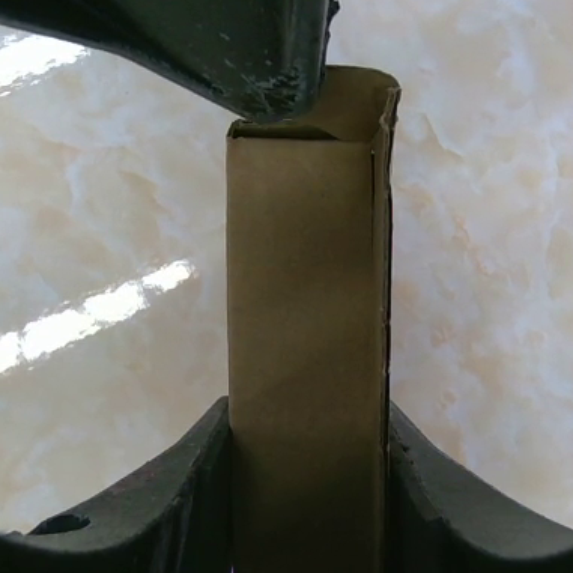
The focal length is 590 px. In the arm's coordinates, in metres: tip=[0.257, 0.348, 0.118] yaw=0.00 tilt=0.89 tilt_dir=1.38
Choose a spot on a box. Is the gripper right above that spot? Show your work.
Box: pixel (303, 266)
Going straight down, the gripper lands at: (310, 411)
Gap right in the picture: about -0.009 m
Gap up in the picture: about 0.033 m
Picture right, in the arm's axes = (cos(yaw), sin(yaw)) = (cos(0.00), sin(0.00)) = (1.000, 0.000)
Picture up, in the arm's axes = (-sin(yaw), cos(yaw)) = (0.000, 1.000)
Move = gap right * picture right + gap up * picture up = -0.009 * (1.000, 0.000) + 0.033 * (0.000, 1.000) = (-0.009, 0.033) m
Target = tip + move = (0.257, 0.348) + (-0.009, 0.033) = (0.248, 0.381) m
Length of the move = sqrt((-0.009)^2 + 0.033^2) = 0.034 m
Lined up (within 0.02 m)? 0.034 >= 0.02, so no
